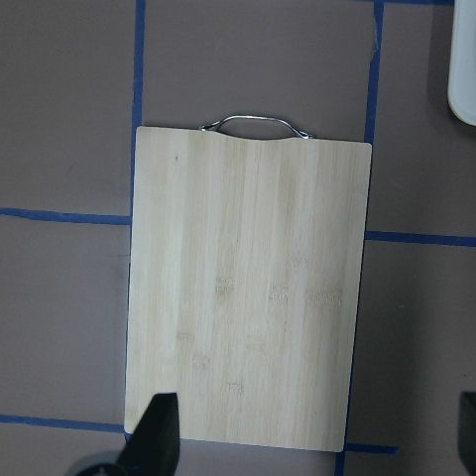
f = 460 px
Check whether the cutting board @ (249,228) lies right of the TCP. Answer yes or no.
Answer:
No
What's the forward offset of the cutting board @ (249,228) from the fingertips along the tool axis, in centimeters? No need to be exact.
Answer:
33 centimeters
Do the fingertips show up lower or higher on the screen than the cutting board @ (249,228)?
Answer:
Lower
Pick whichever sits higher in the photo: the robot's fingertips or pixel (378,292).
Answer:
Pixel (378,292)
